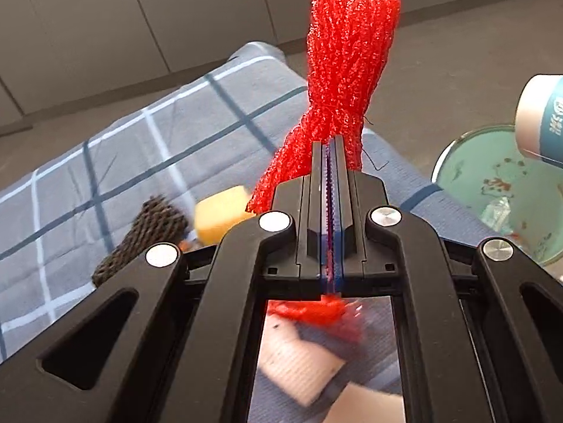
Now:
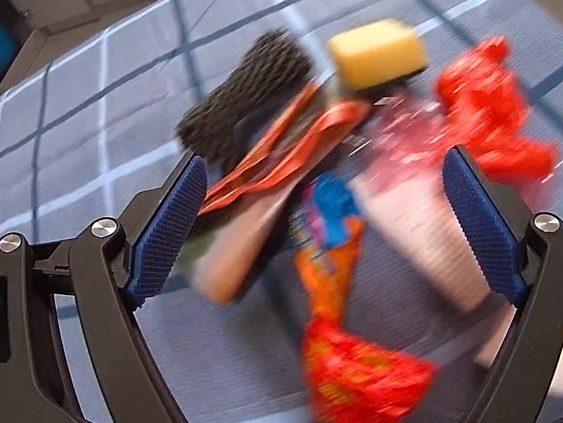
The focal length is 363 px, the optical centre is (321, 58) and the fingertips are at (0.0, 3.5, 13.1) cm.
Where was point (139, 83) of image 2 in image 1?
[65, 229]
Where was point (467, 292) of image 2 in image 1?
[308, 392]
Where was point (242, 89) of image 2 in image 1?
[133, 249]
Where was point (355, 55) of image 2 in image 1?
[207, 227]
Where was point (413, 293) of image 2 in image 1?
[269, 393]
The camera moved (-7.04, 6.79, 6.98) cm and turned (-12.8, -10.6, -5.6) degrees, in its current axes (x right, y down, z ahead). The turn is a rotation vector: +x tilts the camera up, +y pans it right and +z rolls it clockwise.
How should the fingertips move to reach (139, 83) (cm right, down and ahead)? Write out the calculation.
Match in image 1: (65, 229)
Lens distortion: too large to triangulate
Depth ~ 31.4 cm
Right of the camera ~ -17.3 cm
Down from the camera ~ 2.4 cm
From the fingertips = (right, down, depth) - fingertips = (-17.3, 2.4, 31.4) - (0.0, 3.5, 13.1) = (-17.3, -1.1, 18.3) cm
Would closing now pinch that exact spot? no
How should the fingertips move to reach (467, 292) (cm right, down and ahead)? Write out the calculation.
Match in image 1: (308, 392)
Lens distortion: too large to triangulate
Depth ~ 14.0 cm
Right of the camera ~ 7.1 cm
Down from the camera ~ 11.5 cm
From the fingertips = (right, down, depth) - fingertips = (7.1, 11.5, 14.0) - (0.0, 3.5, 13.1) = (7.1, 8.0, 0.9) cm
Would closing now pinch that exact spot? no
